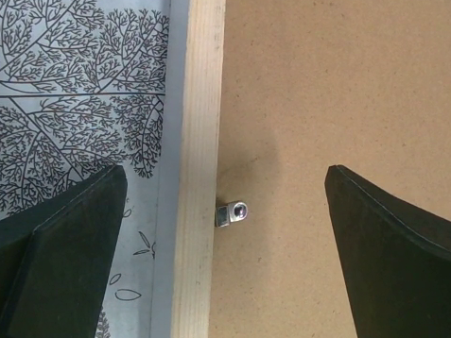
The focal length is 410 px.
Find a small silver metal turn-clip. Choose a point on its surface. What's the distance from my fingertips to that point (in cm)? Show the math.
Where the fingertips would meet: at (227, 169), depth ≈ 14.9 cm
Small silver metal turn-clip: at (233, 212), depth ≈ 17.2 cm
Ahead = object depth - fingertip depth = 17.2 - 14.9 = 2.3 cm
Right of the fingertips ≈ 0.2 cm
Down from the fingertips ≈ 2.1 cm
Total distance = sqrt(ahead^2 + right^2 + down^2) = sqrt(2.3^2 + 0.2^2 + 2.1^2) = 3.1 cm
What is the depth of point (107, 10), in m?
0.155
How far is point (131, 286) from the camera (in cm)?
15.4
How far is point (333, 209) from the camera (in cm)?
13.9
